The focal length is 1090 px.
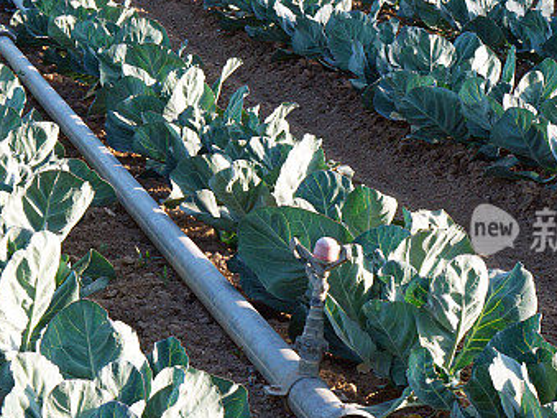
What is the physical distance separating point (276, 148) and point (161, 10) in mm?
5240

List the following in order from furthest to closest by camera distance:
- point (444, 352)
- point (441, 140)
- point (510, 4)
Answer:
point (510, 4) → point (441, 140) → point (444, 352)

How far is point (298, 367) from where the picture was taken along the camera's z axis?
11.5 ft

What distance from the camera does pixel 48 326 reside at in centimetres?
296

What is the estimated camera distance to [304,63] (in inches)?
308

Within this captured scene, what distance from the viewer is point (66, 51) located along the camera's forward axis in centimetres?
708

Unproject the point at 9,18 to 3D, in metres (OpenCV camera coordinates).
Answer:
(-2.22, -1.57, 8.89)

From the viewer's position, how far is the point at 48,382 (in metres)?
2.76

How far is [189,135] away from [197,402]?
2353mm

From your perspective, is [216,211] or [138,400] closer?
[138,400]

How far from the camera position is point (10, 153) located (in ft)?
14.6

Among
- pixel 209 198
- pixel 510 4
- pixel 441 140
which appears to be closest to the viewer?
pixel 209 198

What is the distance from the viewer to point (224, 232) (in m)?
4.63

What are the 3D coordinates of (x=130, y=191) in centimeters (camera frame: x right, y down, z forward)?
(-68, -8, 498)

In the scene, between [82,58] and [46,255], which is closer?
[46,255]

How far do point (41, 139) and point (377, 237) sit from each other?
1.70 metres

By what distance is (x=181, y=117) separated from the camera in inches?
208

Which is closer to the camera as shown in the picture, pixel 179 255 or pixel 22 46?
pixel 179 255

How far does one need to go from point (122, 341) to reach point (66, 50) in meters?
4.36

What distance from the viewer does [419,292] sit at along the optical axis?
11.6 feet

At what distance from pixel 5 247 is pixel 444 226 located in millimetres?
1488

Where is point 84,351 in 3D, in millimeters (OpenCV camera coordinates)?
(-531, 390, 2961)

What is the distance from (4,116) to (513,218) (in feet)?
8.38
